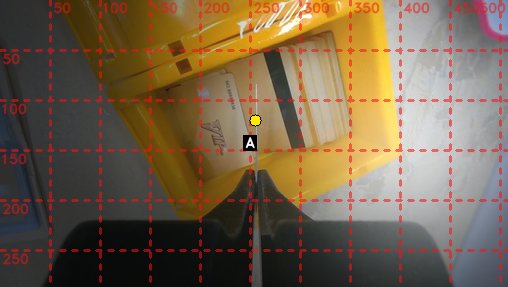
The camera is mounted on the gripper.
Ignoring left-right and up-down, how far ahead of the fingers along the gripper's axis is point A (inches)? 2.8 inches.
